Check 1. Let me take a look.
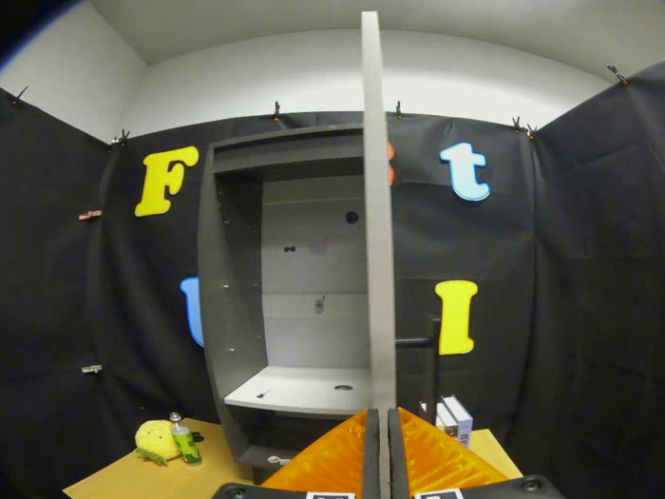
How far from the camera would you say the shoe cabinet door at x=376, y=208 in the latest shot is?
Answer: ~5.5 inches.
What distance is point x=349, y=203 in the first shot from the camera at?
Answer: ~29.8 inches.
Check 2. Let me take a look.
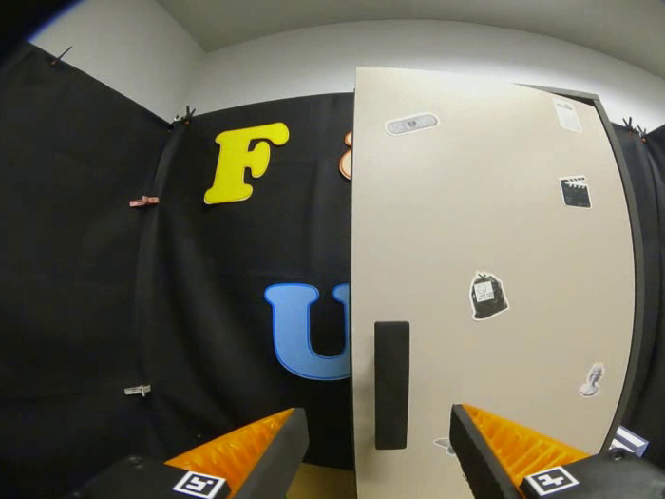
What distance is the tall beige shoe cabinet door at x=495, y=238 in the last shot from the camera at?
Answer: ~9.8 inches.
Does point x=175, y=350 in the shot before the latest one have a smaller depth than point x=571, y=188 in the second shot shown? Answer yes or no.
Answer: No.
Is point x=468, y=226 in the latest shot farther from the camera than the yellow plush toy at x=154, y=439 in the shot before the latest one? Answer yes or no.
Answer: No.
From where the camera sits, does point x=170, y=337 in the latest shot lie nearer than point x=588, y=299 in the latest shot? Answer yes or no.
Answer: No.
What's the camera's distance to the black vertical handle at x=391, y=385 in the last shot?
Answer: ~9.2 inches.
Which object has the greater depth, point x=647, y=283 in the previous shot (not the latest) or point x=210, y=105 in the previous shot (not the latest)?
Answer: Point x=210, y=105 in the previous shot (not the latest).
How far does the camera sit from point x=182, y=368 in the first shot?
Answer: ~32.9 inches.
